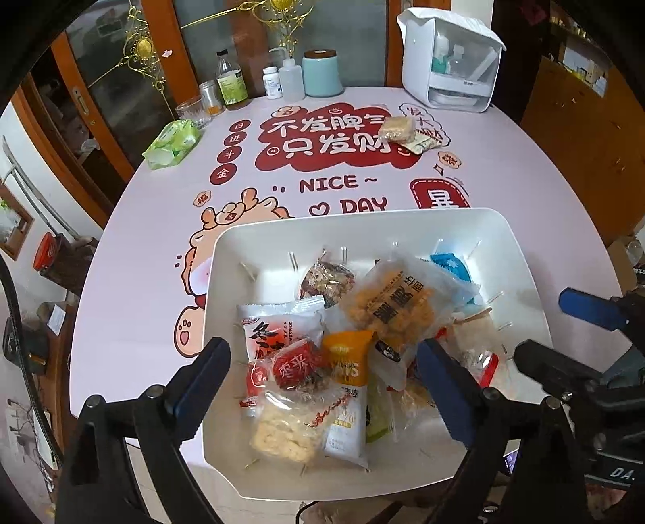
[request] Based on this photo, what's the distance between the surface at 253,243 and the surface at 259,358 in mm? No need to be exact.
[reply] 116
[request] Between the surface at 175,280 and the surface at 342,185, which is further from where the shot was taken?
[reply] surface at 342,185
[request] Point to the green tissue pack.
[reply] 171,143
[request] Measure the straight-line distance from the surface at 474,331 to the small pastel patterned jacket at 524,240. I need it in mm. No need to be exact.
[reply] no small pastel patterned jacket in view
[request] Give me the range from the camera to the white tray at 258,242. I need it in mm. No need to be exact.
[reply] 251
[request] Where in the image do you see the blue canister, and how far from the camera (in mm)?
[reply] 321,73, 484 millimeters
